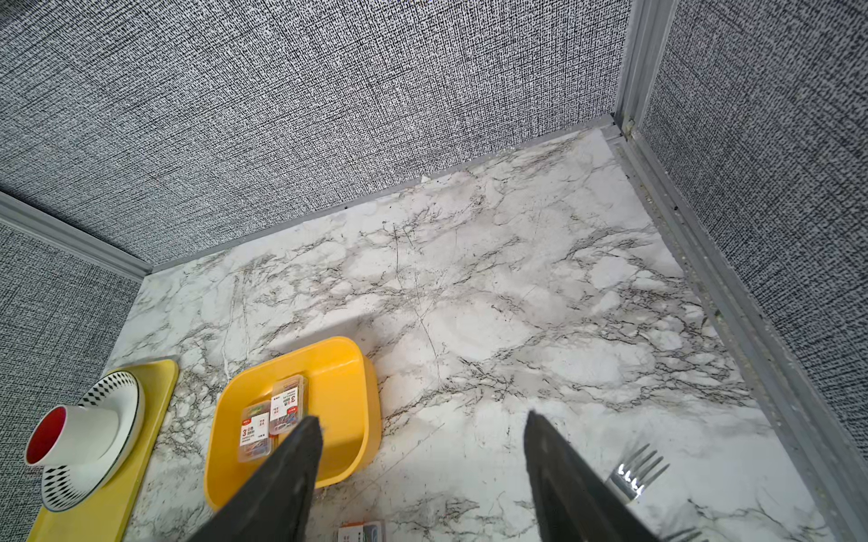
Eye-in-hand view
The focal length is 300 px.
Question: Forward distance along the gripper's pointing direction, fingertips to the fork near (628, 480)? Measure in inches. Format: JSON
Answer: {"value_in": 4.9}

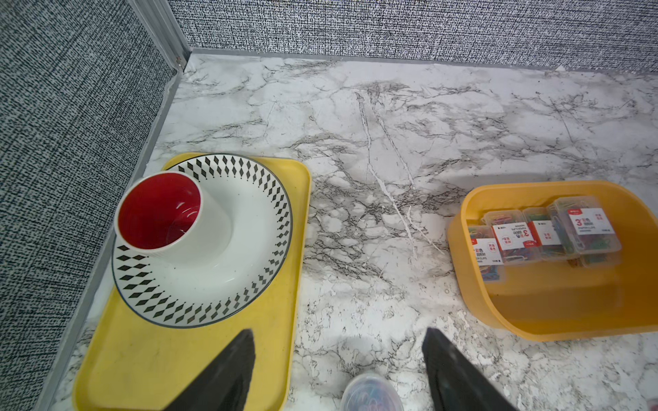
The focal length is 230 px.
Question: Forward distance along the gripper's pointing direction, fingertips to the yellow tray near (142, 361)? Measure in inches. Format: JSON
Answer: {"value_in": 3.6}

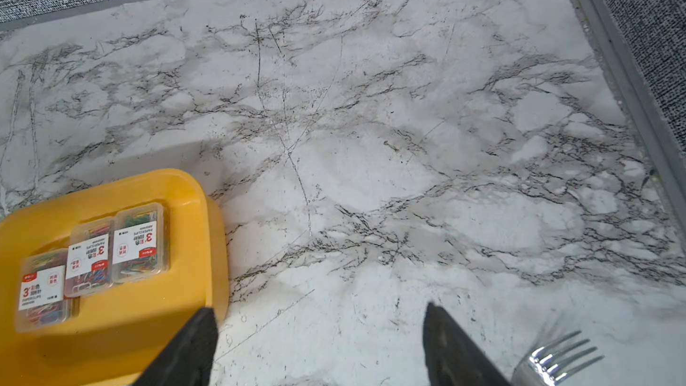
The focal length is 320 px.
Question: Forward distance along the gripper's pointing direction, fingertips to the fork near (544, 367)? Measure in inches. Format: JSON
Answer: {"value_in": 3.9}

